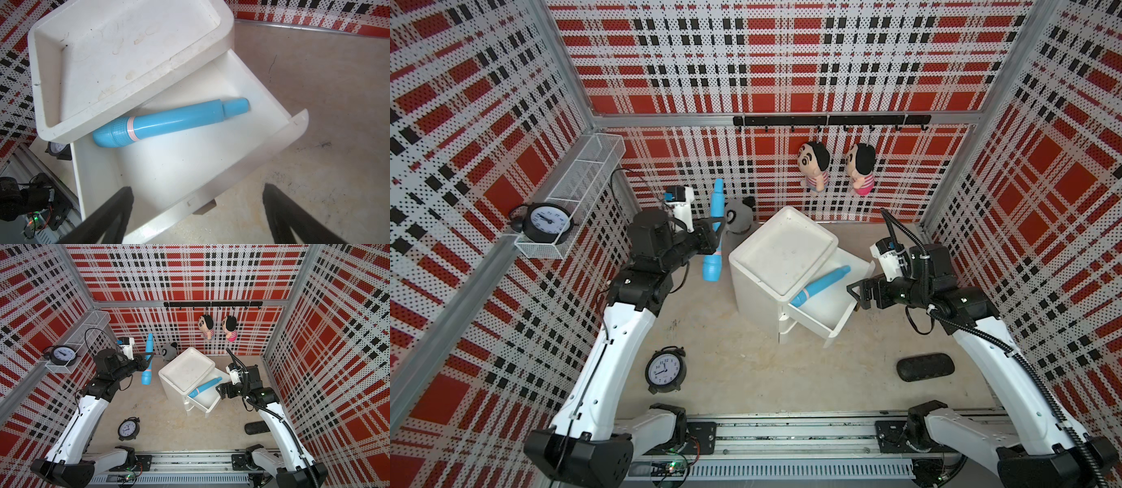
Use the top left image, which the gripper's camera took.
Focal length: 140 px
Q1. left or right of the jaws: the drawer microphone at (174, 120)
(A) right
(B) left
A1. B

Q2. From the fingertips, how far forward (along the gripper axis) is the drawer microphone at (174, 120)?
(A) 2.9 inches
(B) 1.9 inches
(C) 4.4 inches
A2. C

